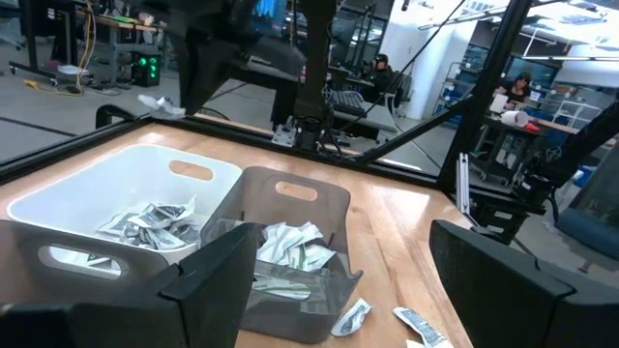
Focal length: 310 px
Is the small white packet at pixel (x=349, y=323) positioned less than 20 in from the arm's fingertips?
Yes

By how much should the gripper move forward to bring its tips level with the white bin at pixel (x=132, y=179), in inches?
About 10.3 in, forward only.

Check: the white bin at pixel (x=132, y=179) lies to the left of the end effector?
Yes

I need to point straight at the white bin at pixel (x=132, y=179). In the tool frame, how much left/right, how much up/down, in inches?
It's 9.2 in left and 3.1 in down.

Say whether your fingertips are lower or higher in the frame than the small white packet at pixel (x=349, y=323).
In the frame, the fingertips appear higher than the small white packet at pixel (x=349, y=323).

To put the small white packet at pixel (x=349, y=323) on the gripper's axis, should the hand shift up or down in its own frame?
Go down.

